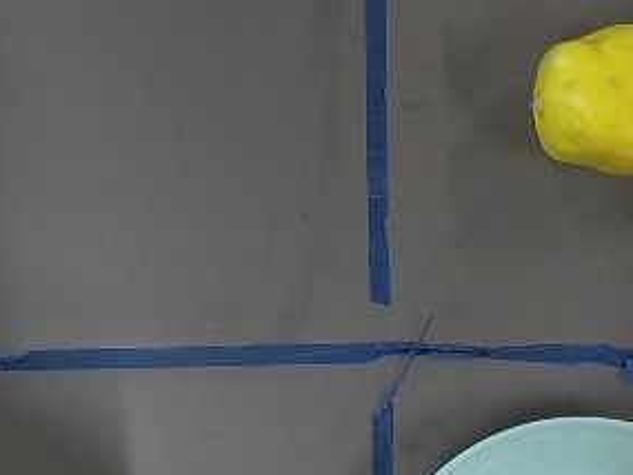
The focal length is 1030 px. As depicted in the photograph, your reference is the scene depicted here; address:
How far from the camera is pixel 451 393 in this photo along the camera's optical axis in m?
0.508

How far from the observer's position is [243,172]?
0.509m

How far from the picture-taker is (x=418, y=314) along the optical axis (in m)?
0.508

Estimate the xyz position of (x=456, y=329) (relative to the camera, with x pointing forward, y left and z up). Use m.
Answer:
(0.508, -0.070, -0.046)

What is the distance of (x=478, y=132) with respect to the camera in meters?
0.509

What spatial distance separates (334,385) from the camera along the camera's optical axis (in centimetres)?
50.8

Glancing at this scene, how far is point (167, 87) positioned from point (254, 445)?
0.591 ft

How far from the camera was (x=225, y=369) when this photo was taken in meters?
0.508

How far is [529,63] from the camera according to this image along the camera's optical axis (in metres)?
0.509

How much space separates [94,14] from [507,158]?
0.693ft

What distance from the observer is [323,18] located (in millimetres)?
509

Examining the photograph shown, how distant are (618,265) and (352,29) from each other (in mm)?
175

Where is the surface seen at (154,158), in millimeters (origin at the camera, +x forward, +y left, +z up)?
(509, 79, 38)

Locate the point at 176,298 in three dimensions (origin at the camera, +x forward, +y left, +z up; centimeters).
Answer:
(50.8, 6.9, -3.0)

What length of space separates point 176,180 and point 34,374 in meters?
0.119

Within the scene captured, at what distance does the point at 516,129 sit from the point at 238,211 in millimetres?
142

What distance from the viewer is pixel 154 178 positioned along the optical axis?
50.9 centimetres

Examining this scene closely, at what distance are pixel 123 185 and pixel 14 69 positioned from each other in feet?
0.245
